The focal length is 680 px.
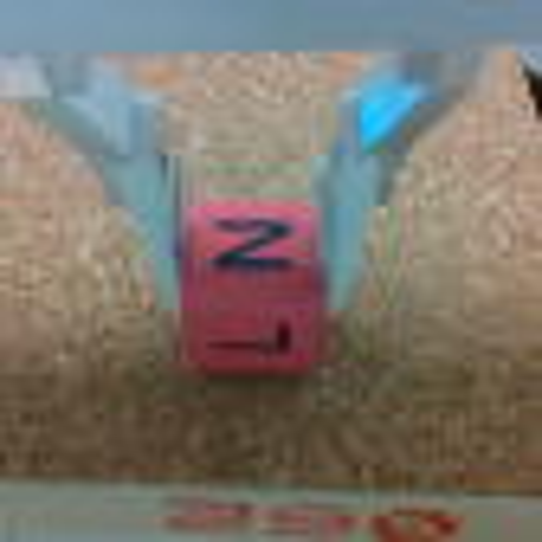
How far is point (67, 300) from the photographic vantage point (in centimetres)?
19.8

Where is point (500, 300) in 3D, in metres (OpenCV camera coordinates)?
(0.065, 0.008, 0.201)

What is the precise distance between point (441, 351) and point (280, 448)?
0.174 feet

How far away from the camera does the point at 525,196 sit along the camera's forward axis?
8.99 inches

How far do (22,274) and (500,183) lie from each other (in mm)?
157

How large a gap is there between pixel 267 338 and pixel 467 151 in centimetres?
11.3

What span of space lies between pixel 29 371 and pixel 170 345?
0.04 m

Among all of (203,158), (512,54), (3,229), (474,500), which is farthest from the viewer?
(512,54)

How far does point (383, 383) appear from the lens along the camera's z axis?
0.18m

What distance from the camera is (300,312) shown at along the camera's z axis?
0.548 ft

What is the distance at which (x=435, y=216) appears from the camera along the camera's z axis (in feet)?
0.73

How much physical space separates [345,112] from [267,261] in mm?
43

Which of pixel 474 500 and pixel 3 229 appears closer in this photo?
pixel 474 500

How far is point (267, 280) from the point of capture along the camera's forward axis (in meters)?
0.17

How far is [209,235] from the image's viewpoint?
17.5 centimetres

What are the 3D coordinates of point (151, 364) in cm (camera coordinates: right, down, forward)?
(-3.4, 2.5, 18.6)

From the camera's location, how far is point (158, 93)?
258 mm

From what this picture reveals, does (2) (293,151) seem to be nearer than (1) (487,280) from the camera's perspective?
No

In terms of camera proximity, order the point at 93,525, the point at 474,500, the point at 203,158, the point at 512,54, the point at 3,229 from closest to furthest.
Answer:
1. the point at 474,500
2. the point at 93,525
3. the point at 3,229
4. the point at 203,158
5. the point at 512,54

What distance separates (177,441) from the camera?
172 mm

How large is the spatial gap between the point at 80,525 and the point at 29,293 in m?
0.07

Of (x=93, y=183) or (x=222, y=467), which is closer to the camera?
(x=222, y=467)

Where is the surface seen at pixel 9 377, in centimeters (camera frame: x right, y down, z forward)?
(-7.1, 2.8, 18.3)
